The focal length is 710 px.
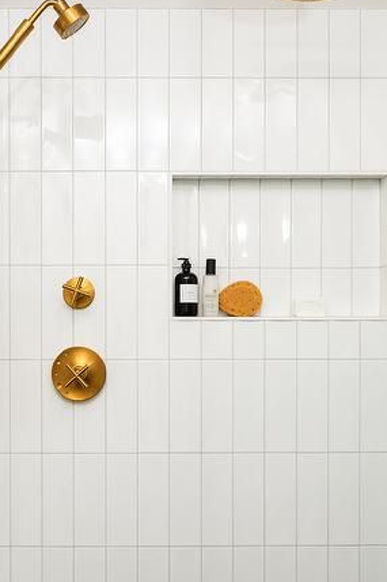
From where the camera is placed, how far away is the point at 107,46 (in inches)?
93.0

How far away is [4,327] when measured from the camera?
2.31 metres

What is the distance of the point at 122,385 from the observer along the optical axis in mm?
2315

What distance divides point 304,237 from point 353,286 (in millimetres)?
238

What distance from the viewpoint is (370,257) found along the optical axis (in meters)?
2.46

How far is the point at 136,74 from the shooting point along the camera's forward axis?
2365 millimetres

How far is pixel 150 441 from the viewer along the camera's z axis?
7.57ft

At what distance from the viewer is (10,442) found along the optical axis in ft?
7.52

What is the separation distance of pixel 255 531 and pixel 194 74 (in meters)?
1.51

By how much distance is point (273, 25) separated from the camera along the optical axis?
2397 millimetres

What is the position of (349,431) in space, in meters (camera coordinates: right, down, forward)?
(0.52, 0.47, 2.33)

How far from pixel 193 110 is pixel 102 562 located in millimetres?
1510

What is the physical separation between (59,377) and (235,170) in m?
0.89

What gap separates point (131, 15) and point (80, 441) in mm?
1399

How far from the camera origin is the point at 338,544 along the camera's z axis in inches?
91.1

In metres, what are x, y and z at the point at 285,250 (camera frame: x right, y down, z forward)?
(0.32, -0.13, 2.45)

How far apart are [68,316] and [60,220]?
0.31 meters

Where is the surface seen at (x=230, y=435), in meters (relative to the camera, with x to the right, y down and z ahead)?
(0.12, 0.48, 2.32)
